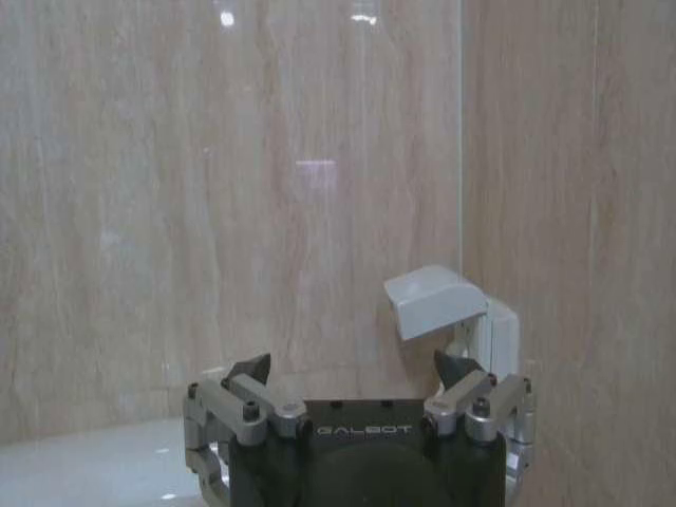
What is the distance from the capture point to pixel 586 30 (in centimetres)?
29.7

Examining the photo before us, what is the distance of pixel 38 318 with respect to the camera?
1.478ft

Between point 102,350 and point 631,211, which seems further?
point 102,350

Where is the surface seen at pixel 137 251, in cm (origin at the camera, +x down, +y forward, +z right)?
(-0.7, 45.5, -27.4)

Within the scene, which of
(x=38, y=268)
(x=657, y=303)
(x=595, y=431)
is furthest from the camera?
(x=38, y=268)

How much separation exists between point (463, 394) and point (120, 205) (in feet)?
1.548

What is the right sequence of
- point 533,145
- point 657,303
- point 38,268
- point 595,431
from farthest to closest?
point 38,268 → point 533,145 → point 595,431 → point 657,303

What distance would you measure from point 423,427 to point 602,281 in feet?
0.866

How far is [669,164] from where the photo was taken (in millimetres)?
235

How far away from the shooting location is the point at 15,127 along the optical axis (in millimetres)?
424

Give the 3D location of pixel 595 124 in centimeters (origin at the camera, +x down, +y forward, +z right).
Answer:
(-8.9, 29.3, 22.5)

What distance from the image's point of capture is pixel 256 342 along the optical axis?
48.0cm

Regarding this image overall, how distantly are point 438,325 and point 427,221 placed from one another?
145 mm

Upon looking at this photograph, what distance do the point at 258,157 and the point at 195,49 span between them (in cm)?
12.6

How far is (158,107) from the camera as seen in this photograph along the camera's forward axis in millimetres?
431

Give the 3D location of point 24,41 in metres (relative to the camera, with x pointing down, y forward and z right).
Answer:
(-0.199, 0.411, -0.386)

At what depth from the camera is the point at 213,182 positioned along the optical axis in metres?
0.451

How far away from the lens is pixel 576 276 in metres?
0.321

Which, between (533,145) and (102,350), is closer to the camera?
(533,145)

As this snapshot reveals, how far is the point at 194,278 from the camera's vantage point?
465mm

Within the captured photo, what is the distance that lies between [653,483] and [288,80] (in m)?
0.469

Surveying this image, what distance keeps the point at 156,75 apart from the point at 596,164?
0.490 m

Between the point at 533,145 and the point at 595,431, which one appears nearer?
the point at 595,431
